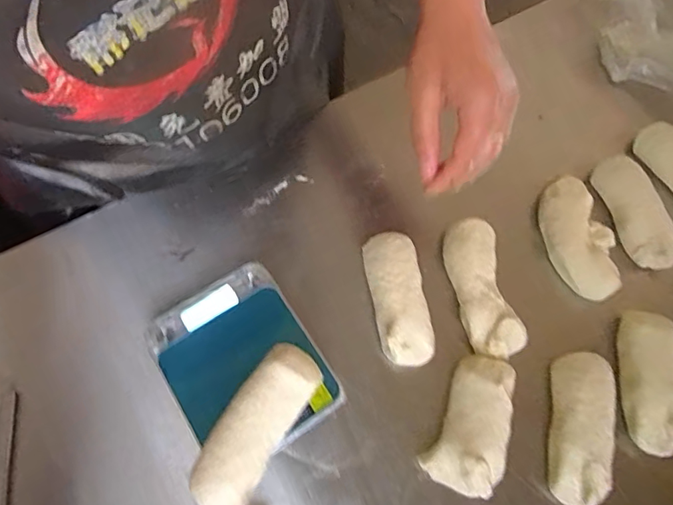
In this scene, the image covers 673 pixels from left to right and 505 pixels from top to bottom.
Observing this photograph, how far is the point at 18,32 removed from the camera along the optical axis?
166mm

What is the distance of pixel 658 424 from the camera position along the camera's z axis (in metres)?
0.382

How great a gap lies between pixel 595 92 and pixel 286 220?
1.237 ft

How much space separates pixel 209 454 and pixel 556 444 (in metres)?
0.248

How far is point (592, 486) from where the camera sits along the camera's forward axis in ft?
1.187

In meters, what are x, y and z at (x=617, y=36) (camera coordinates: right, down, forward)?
(0.293, -0.227, 0.516)

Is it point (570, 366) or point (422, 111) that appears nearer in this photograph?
point (422, 111)

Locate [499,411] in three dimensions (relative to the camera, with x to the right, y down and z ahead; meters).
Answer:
(0.116, 0.113, 0.371)

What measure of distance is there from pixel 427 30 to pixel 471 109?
0.059 metres

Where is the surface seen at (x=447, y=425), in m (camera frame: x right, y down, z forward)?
(0.081, 0.125, 0.377)

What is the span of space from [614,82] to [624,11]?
74mm

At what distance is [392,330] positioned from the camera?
386mm

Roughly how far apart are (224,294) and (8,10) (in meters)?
0.254

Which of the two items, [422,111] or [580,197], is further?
[580,197]

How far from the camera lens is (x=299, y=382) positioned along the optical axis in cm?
32.8

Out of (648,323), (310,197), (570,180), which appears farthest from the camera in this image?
(310,197)

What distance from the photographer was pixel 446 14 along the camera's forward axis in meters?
0.304

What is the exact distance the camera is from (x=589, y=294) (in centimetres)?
42.3

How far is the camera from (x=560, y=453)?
1.231 ft

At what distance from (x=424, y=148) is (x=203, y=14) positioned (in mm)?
172

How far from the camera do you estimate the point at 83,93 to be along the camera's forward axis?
206mm

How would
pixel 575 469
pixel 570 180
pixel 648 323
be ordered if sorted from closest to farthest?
pixel 575 469 → pixel 648 323 → pixel 570 180

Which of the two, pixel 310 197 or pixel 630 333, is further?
pixel 310 197
